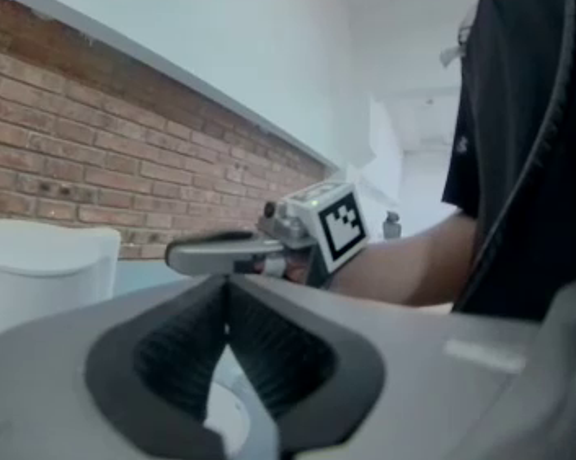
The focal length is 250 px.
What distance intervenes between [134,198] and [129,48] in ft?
1.610

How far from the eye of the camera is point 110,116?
1.816 ft

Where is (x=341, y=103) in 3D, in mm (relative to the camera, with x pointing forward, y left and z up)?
(1856, -481, 980)

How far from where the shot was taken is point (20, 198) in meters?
0.401

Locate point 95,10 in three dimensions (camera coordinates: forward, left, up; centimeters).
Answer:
(31.0, 44.8, 52.0)

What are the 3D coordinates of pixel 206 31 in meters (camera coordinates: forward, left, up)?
(0.628, 0.248, 0.675)

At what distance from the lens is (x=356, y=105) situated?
6.376 ft

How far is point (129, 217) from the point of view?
28.05 inches

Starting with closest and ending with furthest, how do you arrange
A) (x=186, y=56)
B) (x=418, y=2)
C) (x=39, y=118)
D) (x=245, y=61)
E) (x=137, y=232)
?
(x=39, y=118) < (x=186, y=56) < (x=137, y=232) < (x=245, y=61) < (x=418, y=2)

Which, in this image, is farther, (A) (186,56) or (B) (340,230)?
(A) (186,56)

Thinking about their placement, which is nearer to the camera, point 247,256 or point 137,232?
point 247,256

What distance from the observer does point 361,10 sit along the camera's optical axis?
1905mm

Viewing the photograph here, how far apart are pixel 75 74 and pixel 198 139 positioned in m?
0.522

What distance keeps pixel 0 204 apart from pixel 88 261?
0.570 meters

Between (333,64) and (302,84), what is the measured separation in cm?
62.3

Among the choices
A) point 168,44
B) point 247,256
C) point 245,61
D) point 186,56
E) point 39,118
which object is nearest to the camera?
point 247,256

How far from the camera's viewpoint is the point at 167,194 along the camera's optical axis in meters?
0.819

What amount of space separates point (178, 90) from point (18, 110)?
556 millimetres

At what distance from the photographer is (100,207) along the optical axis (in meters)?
0.613

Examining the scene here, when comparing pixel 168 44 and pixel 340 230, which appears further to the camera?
pixel 168 44

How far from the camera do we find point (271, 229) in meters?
0.267

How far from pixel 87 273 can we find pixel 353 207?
253 mm

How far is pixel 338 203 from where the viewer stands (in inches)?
9.55
